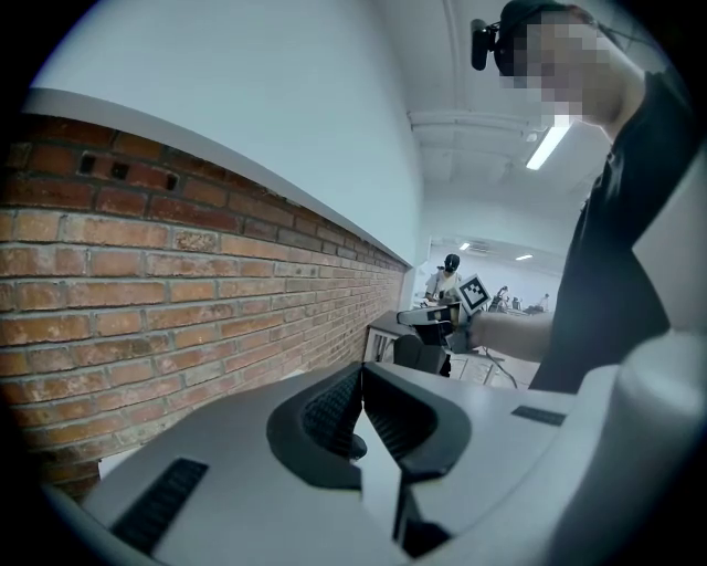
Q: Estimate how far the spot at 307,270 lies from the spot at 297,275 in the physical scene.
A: 5.9 centimetres.
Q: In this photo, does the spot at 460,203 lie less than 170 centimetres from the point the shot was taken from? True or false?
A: False.
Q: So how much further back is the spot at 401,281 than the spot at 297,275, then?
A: 213.5 centimetres.
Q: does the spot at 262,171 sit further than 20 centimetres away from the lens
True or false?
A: True.
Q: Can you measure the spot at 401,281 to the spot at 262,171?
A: 266.3 centimetres.
